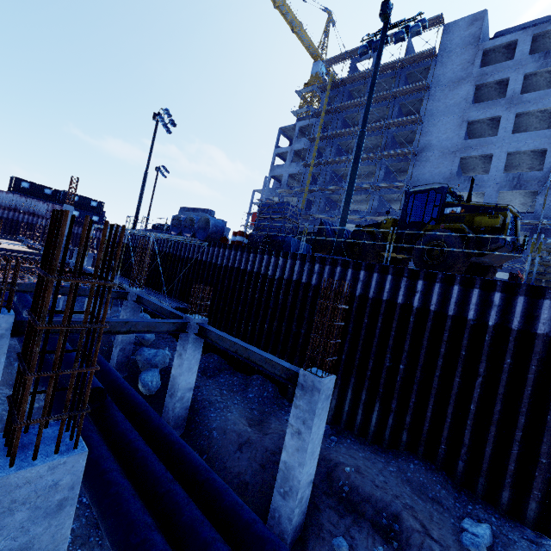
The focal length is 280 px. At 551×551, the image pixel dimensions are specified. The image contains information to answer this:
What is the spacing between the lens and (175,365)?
9.46 meters

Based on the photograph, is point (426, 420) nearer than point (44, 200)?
Yes

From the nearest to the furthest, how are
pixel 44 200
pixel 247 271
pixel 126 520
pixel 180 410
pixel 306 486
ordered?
pixel 126 520, pixel 306 486, pixel 180 410, pixel 247 271, pixel 44 200

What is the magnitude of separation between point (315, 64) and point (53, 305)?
74.7m

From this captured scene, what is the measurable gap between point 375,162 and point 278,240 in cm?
2826

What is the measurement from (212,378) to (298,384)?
809 centimetres

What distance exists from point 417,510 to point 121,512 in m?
6.63

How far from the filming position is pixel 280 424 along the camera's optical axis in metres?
9.94

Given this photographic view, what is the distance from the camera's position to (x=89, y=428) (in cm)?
700

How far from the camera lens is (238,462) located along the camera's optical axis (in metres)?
8.32

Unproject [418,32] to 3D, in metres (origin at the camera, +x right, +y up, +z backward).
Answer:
(6.21, 10.54, -11.94)

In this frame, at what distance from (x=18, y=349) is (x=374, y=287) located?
16.7 metres

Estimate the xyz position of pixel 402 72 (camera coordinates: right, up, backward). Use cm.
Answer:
(1635, 2610, -3547)

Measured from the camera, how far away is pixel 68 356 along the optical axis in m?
9.24

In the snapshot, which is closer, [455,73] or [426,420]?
[426,420]

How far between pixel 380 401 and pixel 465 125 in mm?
33983

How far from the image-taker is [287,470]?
6.18 metres

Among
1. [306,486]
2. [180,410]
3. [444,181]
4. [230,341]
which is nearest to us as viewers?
[306,486]

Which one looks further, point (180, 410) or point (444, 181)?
point (444, 181)

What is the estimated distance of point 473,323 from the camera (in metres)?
8.04

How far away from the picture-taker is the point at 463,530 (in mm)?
6344

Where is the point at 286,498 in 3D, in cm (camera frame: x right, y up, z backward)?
(24, -492, -609)

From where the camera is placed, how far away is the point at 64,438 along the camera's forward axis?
2.65 m
